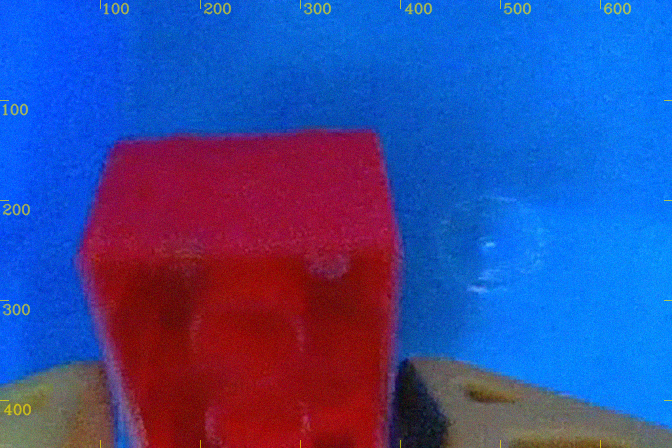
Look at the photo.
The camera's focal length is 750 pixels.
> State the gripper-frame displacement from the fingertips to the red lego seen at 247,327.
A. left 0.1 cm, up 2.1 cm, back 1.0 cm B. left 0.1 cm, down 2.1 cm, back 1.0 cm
A.
